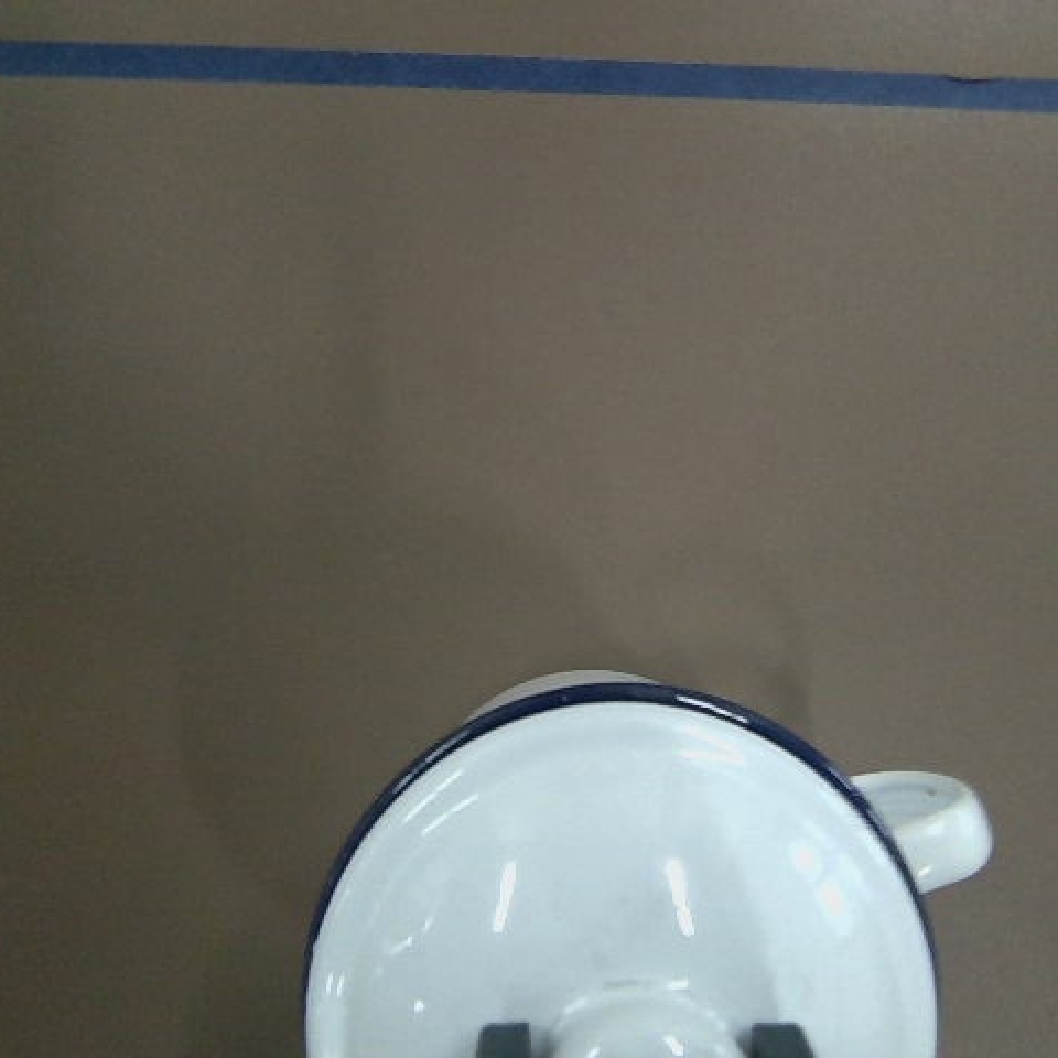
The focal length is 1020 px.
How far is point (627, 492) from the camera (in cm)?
28.3
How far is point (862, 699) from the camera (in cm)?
28.4
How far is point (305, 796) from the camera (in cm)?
27.8
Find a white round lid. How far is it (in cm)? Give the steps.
Pixel: (607, 891)
Opposite edges: (333, 871), (904, 871)
Size in the image = 904 - 333 = 571 px
Physical size ≈ 10.2 cm
Distance from the camera = focal length * physical size / size in the image = 1020 * 10.2 / 571 = 18.2 cm
